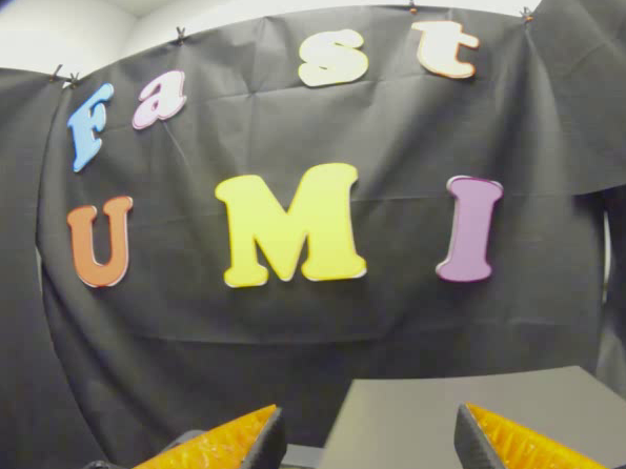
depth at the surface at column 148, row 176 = 92.8 cm
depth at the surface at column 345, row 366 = 81.9 cm
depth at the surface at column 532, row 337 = 69.1 cm
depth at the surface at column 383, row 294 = 80.0 cm
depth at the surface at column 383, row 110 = 79.7 cm
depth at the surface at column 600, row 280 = 60.6 cm
